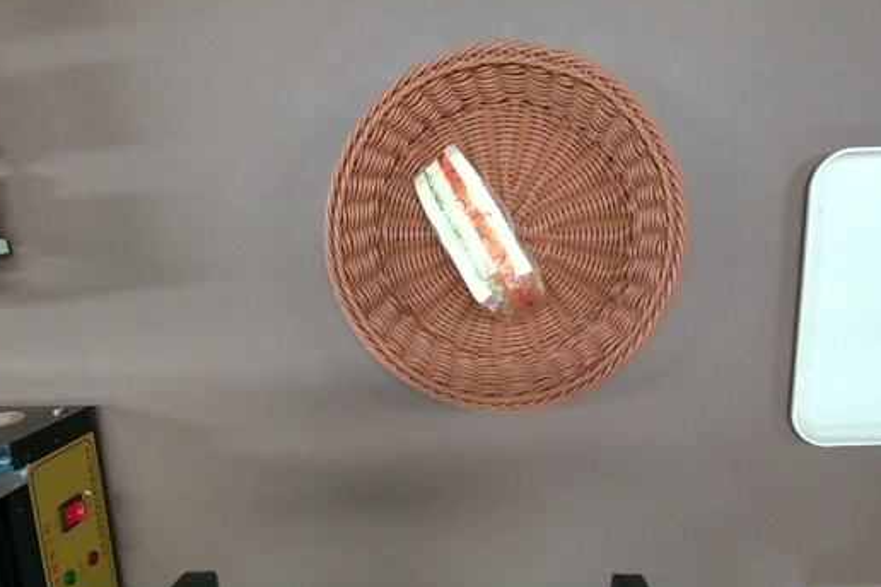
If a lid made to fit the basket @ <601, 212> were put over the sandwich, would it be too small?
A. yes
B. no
B. no
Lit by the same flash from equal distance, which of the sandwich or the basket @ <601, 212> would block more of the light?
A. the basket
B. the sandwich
A. the basket
